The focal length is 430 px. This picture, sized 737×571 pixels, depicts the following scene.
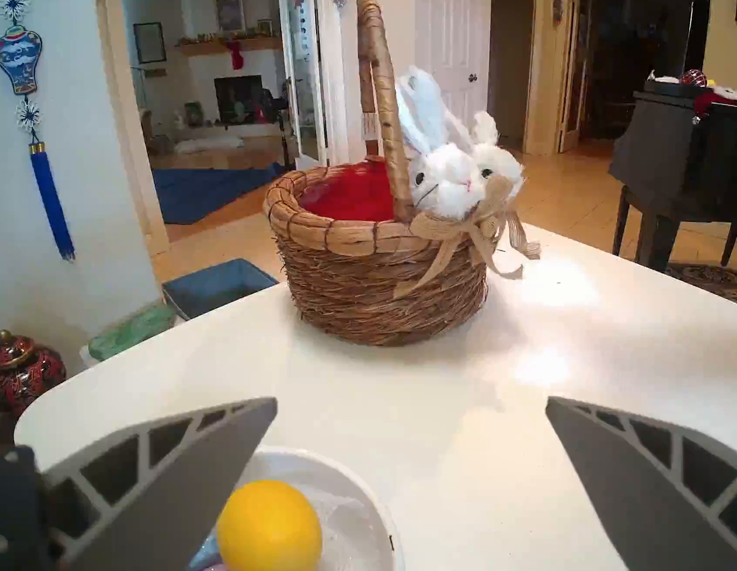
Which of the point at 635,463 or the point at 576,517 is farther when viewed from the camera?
the point at 576,517

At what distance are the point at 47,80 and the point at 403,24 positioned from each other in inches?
97.08

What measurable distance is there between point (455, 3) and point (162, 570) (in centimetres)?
378.1

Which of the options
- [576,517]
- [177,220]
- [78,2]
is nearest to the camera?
[576,517]

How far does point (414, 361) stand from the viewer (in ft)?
1.181

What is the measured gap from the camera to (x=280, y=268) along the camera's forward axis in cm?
242.6

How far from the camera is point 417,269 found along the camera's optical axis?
0.328 m

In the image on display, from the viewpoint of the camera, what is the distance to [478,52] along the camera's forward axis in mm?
3469

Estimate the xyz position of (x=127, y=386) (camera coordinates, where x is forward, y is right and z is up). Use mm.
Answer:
(355, -207, -85)

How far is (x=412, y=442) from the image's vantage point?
0.285 m

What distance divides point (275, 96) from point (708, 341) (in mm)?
5325

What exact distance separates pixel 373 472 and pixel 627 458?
8.51 inches

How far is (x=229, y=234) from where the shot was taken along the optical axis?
297.5 centimetres

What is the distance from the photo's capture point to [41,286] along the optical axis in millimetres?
1182

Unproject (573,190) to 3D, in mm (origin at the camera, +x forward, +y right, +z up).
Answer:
(3629, 1844, 870)

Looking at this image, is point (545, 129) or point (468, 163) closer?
point (468, 163)

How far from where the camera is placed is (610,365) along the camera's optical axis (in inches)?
13.15
